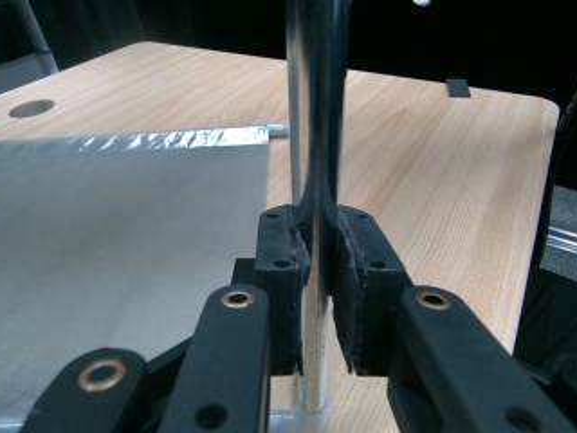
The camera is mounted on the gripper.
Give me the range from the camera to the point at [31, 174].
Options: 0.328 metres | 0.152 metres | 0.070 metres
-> 0.328 metres
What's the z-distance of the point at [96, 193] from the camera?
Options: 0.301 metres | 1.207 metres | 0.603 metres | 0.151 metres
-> 0.301 metres
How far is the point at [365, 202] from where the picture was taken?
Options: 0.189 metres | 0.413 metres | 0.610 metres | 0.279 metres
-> 0.279 metres
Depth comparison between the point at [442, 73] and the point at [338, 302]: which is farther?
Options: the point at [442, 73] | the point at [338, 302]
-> the point at [442, 73]
